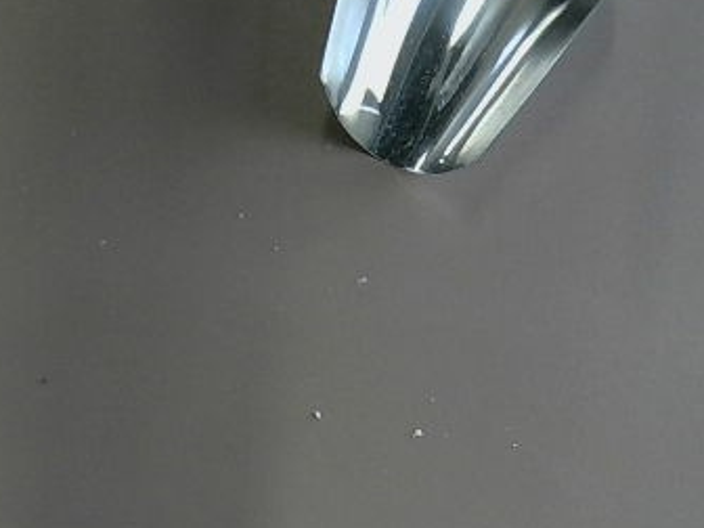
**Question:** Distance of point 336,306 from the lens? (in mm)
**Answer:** About 377mm

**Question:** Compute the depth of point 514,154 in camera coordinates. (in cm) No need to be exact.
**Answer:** About 38cm

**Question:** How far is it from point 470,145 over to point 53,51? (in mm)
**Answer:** About 166mm

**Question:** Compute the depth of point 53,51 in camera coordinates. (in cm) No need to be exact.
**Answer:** About 40cm

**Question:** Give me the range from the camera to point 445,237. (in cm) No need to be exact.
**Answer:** About 38cm

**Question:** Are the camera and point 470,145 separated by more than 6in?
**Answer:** Yes

